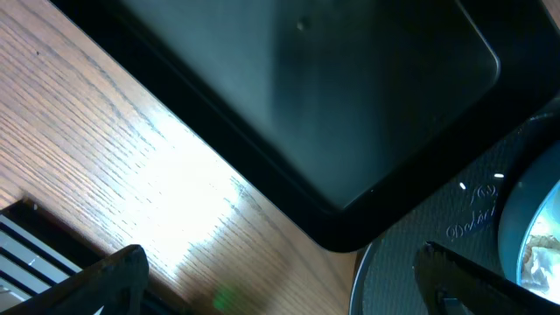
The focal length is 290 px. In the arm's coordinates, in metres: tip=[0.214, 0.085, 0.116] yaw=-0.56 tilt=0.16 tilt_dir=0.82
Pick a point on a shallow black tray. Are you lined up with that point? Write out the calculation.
Shallow black tray: at (350, 105)
Spot straight below the gripper: (275, 154)
Gap right in the picture ~ 0.053 m
Gap up in the picture ~ 0.037 m
Picture right, in the arm's axes = (cos(yaw), sin(yaw)) = (cos(-0.56), sin(-0.56)) = (0.847, -0.531)
Picture up, in the arm's axes = (-sin(yaw), cos(yaw)) = (0.531, 0.847)
Move = gap right * picture right + gap up * picture up = 0.053 * (0.847, -0.531) + 0.037 * (0.531, 0.847) = (0.065, 0.003) m
Target = tip + move = (0.214, 0.085) + (0.065, 0.003) = (0.279, 0.088) m
Length of the move = sqrt(0.065**2 + 0.003**2) = 0.065 m
Lined up (within 0.02 m)? 0.065 >= 0.02, so no
